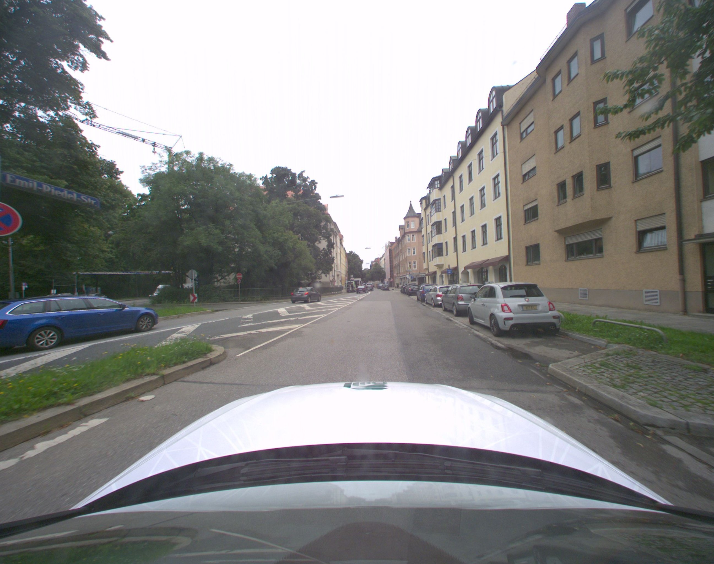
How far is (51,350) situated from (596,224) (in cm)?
2032

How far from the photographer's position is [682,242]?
872 cm

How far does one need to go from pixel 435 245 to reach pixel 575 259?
26687mm

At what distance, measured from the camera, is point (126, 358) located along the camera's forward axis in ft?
15.1

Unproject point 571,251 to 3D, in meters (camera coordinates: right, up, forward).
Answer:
(11.15, 1.51, 14.21)

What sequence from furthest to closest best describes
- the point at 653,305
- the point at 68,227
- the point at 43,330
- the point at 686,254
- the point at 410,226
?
the point at 410,226 → the point at 68,227 → the point at 653,305 → the point at 686,254 → the point at 43,330

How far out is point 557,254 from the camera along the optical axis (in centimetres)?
1502

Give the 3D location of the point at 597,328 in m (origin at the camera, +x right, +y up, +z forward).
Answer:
(5.86, -1.19, 6.64)

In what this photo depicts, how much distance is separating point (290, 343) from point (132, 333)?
22.2ft

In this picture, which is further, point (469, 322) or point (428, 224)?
point (428, 224)

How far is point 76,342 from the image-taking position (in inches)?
326

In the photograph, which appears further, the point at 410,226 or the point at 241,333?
the point at 410,226

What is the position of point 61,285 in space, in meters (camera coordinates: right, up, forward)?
(-55.67, -1.01, 49.51)

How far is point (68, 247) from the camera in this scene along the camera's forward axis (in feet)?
34.8

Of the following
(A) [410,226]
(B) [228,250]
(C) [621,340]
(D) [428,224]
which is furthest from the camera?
(A) [410,226]

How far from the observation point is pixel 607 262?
11.9 m

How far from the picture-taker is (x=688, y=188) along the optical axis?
875cm

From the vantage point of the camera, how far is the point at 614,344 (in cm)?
554

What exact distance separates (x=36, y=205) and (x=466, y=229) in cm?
3067

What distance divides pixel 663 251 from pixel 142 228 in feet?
129

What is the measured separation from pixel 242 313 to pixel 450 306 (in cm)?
1196

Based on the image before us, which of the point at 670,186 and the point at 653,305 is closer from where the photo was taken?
the point at 670,186

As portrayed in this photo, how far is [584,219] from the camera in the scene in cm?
1239
